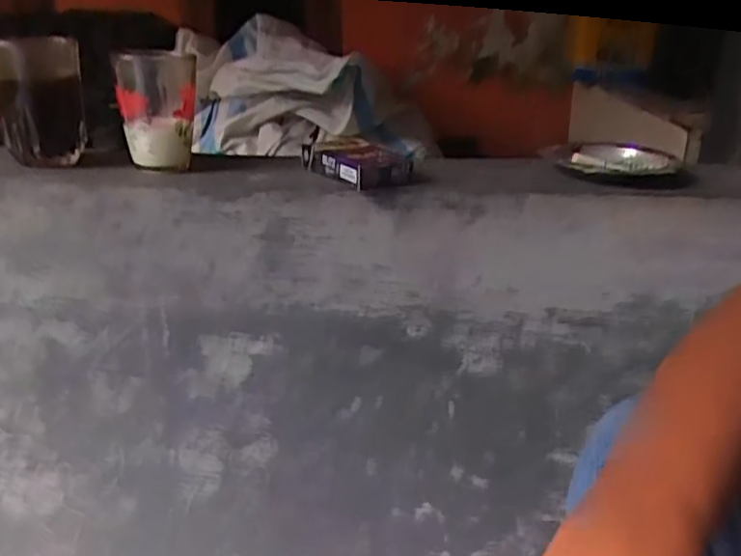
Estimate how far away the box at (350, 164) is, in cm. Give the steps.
Endpoints: (302, 145), (410, 181)
Actual span ≈ 9.8 cm
Span in the image = √((410 - 302)² + (181 - 145)²) = 114 px
Focal length ≈ 670 px
Distance from the camera = focal length × actual span / span in the image = 670 × 9.8 / 114 = 57.6 cm
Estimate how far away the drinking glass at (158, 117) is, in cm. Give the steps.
Endpoints: (153, 50), (153, 169)
Actual span ≈ 10.1 cm
Span in the image = 169 - 50 = 119 px
Distance from the camera = focal length × actual span / span in the image = 670 × 10.1 / 119 = 56.9 cm
